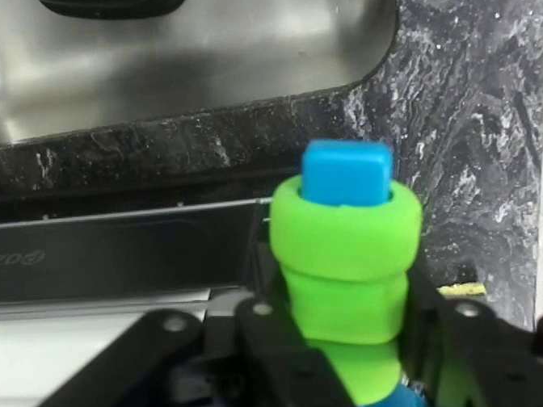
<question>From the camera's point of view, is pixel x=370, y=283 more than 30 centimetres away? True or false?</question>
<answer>False</answer>
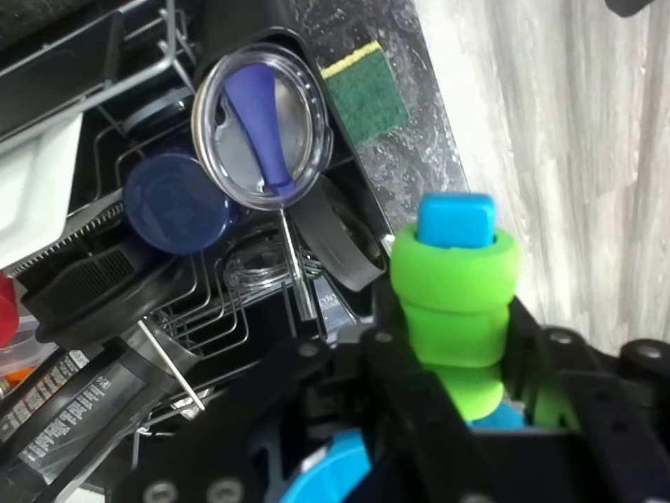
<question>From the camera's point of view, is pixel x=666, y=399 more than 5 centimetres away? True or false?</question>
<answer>True</answer>
